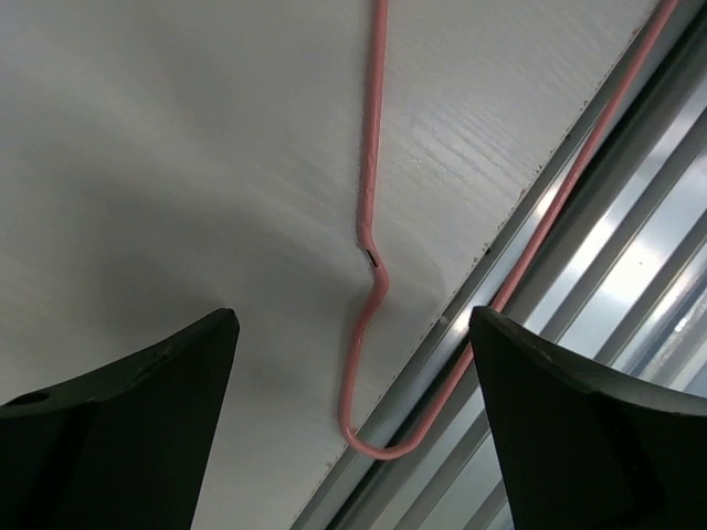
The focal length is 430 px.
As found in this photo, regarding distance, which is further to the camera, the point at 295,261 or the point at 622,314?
the point at 622,314

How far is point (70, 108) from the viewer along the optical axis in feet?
0.434

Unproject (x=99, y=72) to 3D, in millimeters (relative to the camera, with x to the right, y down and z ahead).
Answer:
(-79, -60, 131)

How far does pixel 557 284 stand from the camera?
6.64 inches

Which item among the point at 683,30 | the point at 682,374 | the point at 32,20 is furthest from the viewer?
the point at 682,374

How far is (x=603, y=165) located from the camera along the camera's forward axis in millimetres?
167

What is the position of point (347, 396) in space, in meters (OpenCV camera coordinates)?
(-0.003, 0.050, 0.165)

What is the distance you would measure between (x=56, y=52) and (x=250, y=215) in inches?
2.92

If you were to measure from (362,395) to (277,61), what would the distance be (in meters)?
0.124

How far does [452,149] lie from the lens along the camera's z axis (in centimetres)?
15.4

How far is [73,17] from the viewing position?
12.7 centimetres

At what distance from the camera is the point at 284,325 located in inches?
6.21

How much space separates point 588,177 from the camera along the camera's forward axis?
16.8cm

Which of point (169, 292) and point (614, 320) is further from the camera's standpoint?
point (614, 320)

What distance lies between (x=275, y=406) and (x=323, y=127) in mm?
104

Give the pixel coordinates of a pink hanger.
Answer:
[369,221]

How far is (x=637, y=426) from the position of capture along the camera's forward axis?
0.062 metres

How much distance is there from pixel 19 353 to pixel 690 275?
26.0 cm
